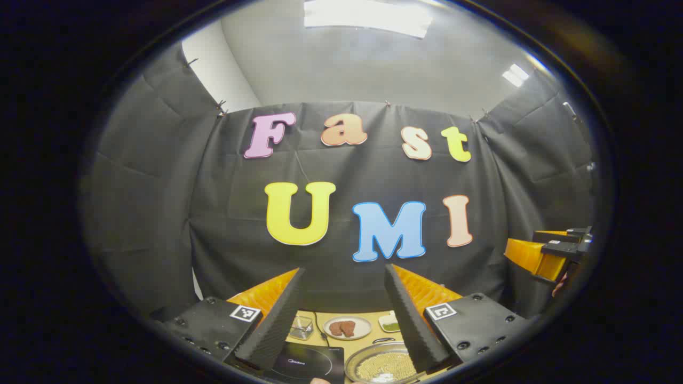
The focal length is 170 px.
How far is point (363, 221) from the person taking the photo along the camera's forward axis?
2.554 ft

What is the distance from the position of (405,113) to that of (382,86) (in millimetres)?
1554

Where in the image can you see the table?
(367, 341)

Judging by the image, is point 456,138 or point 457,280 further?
point 456,138

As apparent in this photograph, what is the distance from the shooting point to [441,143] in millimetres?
902

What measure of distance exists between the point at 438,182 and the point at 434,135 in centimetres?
38.1

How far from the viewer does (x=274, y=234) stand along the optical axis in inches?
29.59

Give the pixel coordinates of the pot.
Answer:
(381,365)

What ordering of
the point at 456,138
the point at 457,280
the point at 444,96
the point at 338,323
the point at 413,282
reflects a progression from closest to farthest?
the point at 413,282 < the point at 338,323 < the point at 457,280 < the point at 456,138 < the point at 444,96

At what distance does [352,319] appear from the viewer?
615 mm

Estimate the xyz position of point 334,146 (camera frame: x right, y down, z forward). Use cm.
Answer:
(-3.9, -30.0, 89.6)

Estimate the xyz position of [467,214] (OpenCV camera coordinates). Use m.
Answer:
(0.718, 0.122, 0.769)

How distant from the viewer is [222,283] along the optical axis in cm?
68.1

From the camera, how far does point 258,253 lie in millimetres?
731

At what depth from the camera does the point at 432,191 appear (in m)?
0.814

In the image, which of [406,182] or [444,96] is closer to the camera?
[406,182]

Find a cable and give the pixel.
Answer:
(324, 335)

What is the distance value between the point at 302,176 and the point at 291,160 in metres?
0.131

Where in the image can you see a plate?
[347, 327]

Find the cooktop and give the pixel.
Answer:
(307,363)

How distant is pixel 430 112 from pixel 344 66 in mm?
1629

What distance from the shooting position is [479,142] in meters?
0.861

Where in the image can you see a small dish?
(389, 322)
